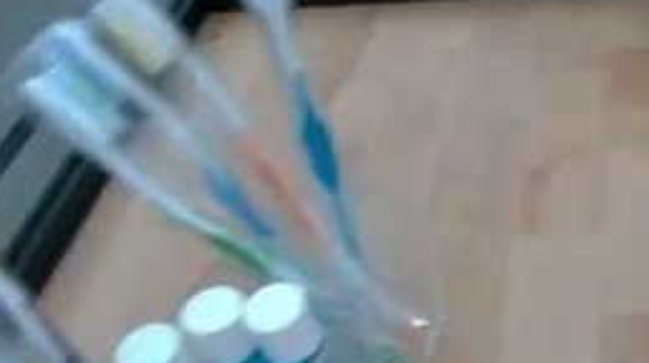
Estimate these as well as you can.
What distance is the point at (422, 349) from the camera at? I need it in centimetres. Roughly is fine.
38 centimetres.

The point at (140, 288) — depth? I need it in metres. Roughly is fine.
Maybe 0.46 metres.

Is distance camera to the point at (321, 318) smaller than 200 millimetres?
No.

